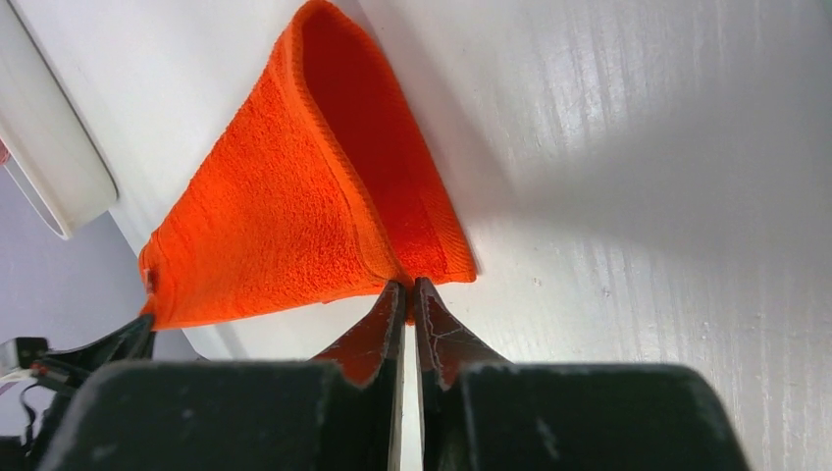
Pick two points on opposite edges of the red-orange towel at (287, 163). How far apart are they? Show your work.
True span: about 10.8 cm
Edges: (270, 56), (310, 303)
Span in the image = sqrt((310 - 270)^2 + (303 - 56)^2) = 250 px
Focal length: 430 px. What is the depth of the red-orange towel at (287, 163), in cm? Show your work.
Distance = focal length * true span / span in the image = 430 * 10.8 / 250 = 18.6 cm
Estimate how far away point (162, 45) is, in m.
0.28
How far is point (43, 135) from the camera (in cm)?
50.4
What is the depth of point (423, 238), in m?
0.18
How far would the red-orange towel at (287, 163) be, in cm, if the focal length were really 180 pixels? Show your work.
Distance = focal length * true span / span in the image = 180 * 10.8 / 250 = 7.8 cm
